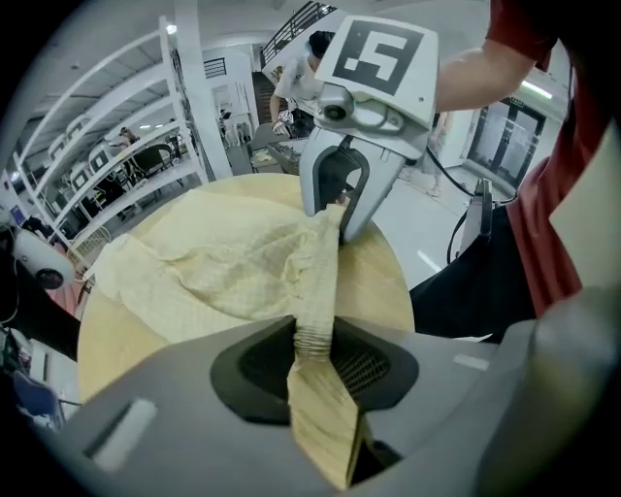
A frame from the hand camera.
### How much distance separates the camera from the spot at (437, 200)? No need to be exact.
The spot at (437, 200) appears at a camera distance of 64 in.

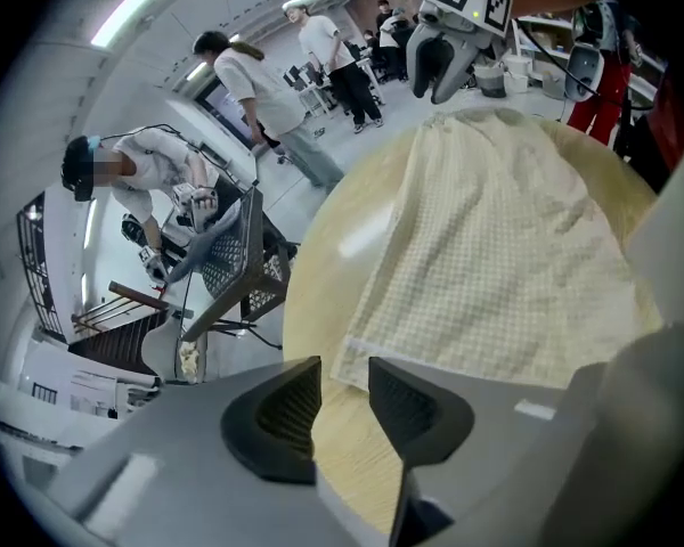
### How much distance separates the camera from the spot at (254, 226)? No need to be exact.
The spot at (254, 226) appears at a camera distance of 24 in.

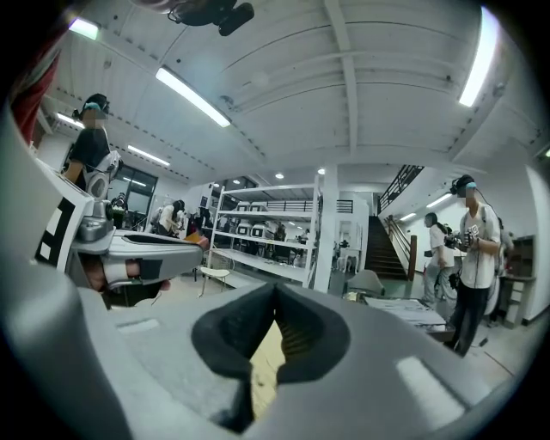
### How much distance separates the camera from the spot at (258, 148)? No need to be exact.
The spot at (258, 148) appears at a camera distance of 102 in.

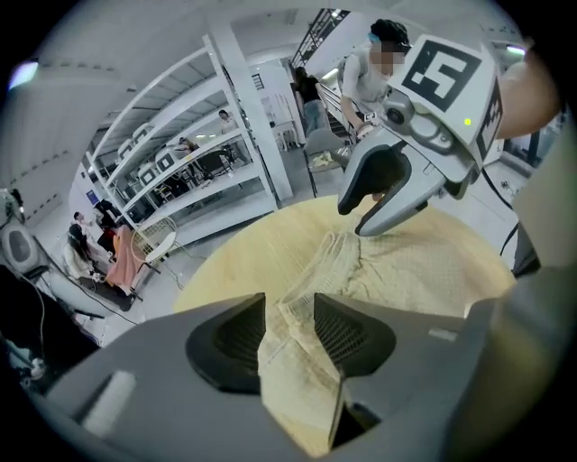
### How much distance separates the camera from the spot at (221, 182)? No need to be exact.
The spot at (221, 182) appears at a camera distance of 54 in.

